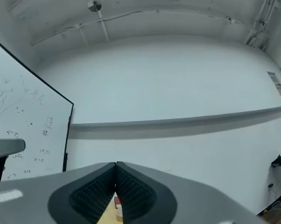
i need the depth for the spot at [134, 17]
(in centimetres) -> 141.4
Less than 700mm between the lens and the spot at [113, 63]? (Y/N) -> N
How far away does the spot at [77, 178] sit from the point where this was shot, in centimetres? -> 6.3
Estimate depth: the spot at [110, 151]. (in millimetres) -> 1070
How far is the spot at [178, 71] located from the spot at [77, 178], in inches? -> 58.7
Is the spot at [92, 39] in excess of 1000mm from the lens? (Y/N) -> Y
